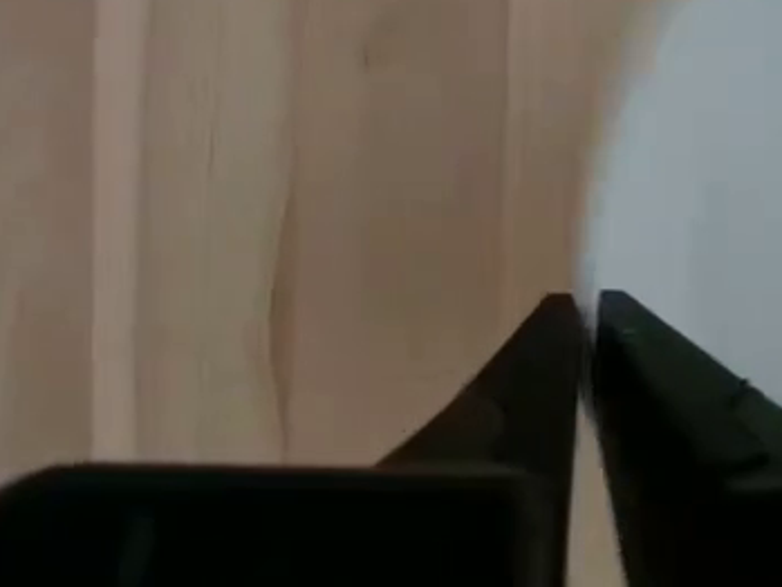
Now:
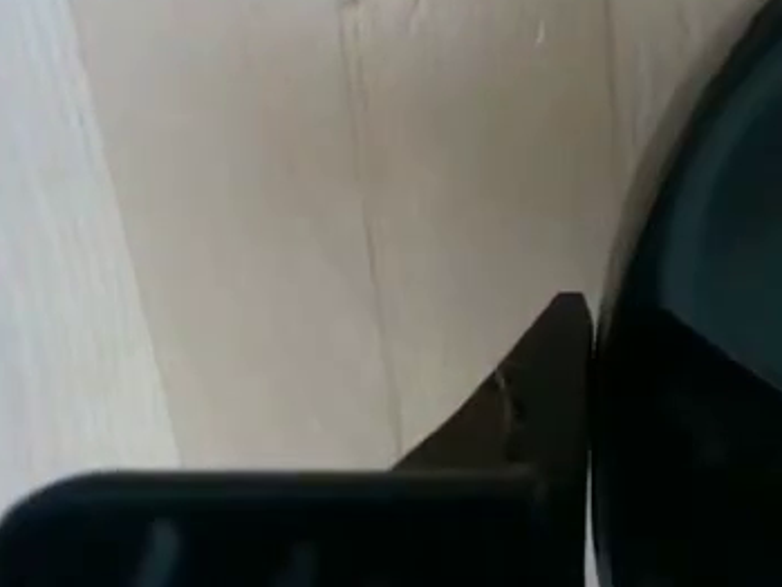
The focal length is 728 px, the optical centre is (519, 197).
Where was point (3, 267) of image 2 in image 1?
out of view
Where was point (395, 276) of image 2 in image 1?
out of view
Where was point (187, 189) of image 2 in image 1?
out of view
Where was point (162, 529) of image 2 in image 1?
on the gripper
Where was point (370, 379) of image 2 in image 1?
out of view
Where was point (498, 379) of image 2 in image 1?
on the gripper
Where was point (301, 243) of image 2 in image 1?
out of view
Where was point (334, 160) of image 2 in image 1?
out of view
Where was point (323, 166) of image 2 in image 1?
out of view
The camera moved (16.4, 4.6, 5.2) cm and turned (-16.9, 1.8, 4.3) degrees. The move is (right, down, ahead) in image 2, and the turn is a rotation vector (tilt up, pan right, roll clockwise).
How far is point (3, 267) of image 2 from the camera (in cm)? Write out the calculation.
Match in image 1: out of view, so can't triangulate
Estimated depth ≈ 14.0 cm
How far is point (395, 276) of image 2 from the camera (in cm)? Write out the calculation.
Match in image 1: out of view, so can't triangulate
Estimated depth ≈ 14.1 cm
